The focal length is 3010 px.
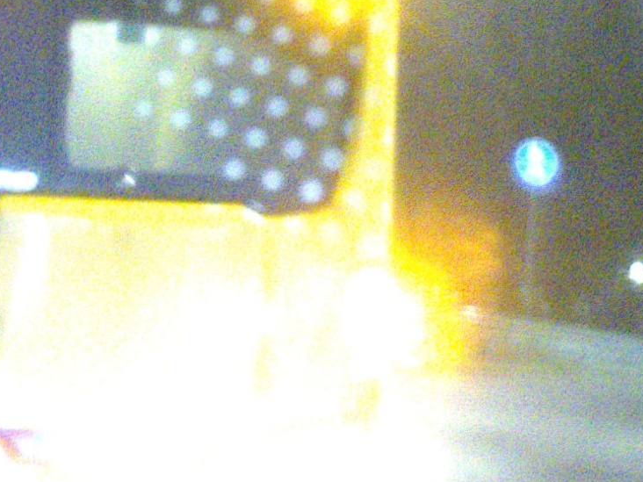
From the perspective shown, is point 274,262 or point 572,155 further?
point 572,155

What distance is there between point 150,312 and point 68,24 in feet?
4.17

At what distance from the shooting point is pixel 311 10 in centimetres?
1305

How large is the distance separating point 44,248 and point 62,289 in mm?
189

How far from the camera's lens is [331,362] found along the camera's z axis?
43.0ft

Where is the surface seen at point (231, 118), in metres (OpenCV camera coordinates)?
(-0.39, -0.53, 13.08)

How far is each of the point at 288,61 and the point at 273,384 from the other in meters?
1.39

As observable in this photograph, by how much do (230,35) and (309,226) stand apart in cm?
89

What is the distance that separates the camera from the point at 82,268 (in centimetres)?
1291

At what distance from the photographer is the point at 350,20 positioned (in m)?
13.1

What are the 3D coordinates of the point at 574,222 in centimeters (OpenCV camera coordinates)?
(351, -25, 4158)

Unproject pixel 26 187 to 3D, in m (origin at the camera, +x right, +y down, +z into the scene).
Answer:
(-1.25, -0.23, 12.88)

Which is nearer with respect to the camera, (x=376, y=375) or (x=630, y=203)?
(x=376, y=375)

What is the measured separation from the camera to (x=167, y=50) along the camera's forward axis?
12.9m

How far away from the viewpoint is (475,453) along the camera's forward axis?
13.2 m

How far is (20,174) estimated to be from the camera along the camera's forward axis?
12.9 m

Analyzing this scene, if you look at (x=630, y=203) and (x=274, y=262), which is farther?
(x=630, y=203)

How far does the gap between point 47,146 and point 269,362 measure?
133 centimetres

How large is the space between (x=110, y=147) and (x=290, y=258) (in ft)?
2.98

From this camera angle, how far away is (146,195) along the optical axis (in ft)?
42.5

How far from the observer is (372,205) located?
1312 centimetres
